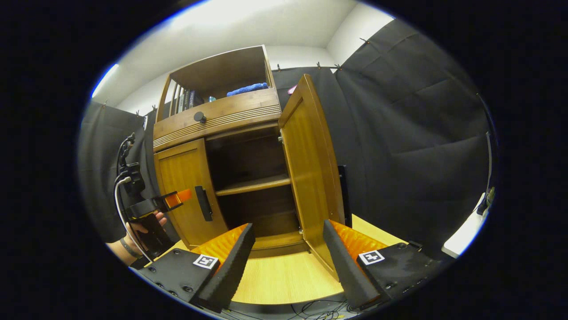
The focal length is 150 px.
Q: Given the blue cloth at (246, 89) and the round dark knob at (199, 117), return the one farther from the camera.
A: the blue cloth
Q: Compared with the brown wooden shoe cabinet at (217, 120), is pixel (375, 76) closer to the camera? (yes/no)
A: no
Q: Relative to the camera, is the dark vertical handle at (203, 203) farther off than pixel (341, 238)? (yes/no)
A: yes
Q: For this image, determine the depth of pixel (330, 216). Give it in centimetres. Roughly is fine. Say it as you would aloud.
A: nineteen centimetres
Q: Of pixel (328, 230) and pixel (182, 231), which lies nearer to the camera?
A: pixel (328, 230)
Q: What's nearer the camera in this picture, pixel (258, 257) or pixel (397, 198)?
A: pixel (258, 257)
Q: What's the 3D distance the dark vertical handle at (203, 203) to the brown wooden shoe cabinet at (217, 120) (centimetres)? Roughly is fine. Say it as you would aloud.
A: thirty-four centimetres
